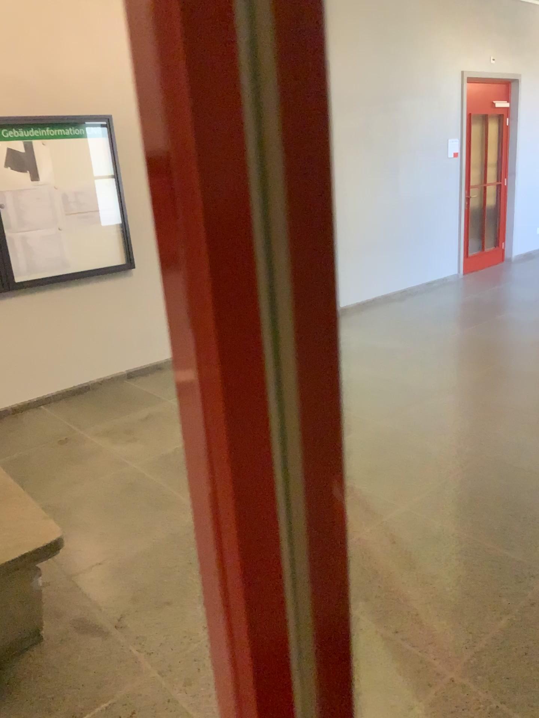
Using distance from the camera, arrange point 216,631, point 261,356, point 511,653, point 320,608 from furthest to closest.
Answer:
1. point 511,653
2. point 216,631
3. point 320,608
4. point 261,356

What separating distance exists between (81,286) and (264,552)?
4478mm

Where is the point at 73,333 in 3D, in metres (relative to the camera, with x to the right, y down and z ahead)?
(-1.48, -0.13, 4.52)

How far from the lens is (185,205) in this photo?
0.27 metres

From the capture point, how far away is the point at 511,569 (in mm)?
2232

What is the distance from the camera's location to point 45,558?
2002 mm

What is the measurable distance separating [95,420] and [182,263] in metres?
3.92

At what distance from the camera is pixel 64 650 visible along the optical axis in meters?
2.08

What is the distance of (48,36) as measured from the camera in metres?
4.07

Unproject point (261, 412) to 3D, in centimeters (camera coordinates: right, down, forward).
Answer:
(0, 3, 25)

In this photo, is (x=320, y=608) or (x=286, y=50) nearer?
(x=286, y=50)

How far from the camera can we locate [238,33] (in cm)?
22

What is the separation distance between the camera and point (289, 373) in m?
0.26

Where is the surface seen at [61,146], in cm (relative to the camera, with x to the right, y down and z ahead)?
(-147, -146, 424)

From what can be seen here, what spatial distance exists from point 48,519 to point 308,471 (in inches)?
83.7

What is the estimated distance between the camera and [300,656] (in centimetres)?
31

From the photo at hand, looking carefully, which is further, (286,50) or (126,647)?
(126,647)

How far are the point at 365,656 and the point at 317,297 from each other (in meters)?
1.91

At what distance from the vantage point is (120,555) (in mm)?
2578

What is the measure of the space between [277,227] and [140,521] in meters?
2.80

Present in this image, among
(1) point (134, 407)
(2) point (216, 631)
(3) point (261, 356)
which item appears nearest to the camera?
(3) point (261, 356)

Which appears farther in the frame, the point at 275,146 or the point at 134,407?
the point at 134,407

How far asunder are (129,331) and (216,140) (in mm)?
4736
